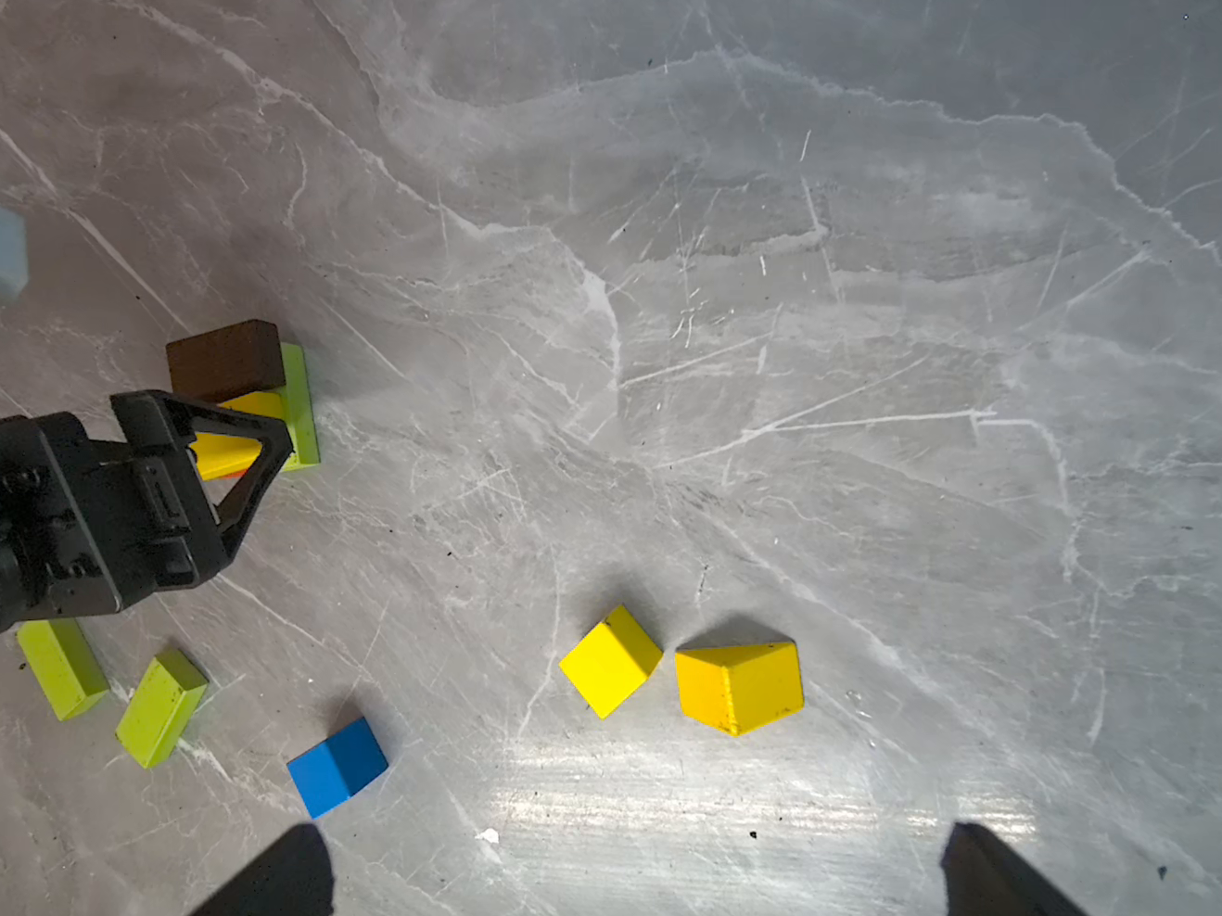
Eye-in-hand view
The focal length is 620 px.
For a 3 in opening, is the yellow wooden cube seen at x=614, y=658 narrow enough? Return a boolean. true
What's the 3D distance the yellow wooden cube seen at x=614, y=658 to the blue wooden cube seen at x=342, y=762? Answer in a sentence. Measured point to point, the yellow wooden cube seen at x=614, y=658 and the blue wooden cube seen at x=342, y=762 are 6.3 in apart.
